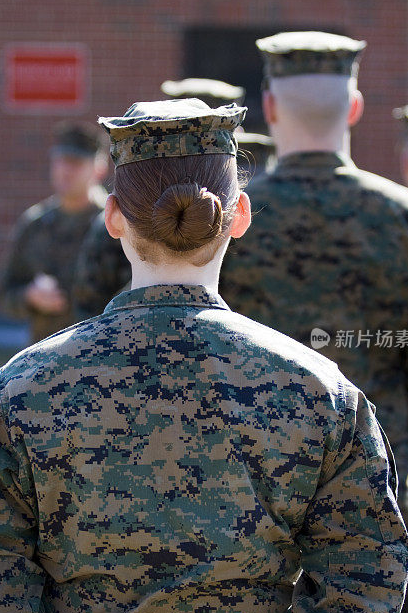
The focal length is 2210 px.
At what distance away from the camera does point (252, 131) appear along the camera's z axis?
488 inches

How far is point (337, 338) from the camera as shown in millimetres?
6383

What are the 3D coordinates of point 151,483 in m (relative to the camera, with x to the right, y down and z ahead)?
(-0.09, 0.29, 3.65)

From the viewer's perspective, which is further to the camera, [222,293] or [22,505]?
[222,293]

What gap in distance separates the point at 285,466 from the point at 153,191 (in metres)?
0.51

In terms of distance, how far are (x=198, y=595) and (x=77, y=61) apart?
21.0m

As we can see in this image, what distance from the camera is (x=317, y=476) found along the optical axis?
371cm

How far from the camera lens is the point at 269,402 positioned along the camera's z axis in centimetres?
369

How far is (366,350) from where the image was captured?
21.1 ft

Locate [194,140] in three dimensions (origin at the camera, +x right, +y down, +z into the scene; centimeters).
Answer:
(-2, -28, 373)

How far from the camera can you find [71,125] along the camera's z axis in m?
13.5

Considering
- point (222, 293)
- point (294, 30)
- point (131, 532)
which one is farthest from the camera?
point (294, 30)

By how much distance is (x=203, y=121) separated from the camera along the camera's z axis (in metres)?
3.71

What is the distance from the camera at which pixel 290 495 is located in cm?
370

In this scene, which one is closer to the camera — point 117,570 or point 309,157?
point 117,570

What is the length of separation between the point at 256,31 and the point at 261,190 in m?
18.5

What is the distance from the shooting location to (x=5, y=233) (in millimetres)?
24840

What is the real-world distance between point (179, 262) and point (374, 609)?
2.23ft

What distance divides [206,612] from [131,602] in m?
0.13

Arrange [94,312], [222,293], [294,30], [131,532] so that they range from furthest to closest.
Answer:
[294,30] → [94,312] → [222,293] → [131,532]

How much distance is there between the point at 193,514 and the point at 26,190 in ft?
69.7

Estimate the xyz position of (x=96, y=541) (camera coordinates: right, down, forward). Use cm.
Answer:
(-18, 39, 365)

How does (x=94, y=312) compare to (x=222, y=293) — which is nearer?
(x=222, y=293)
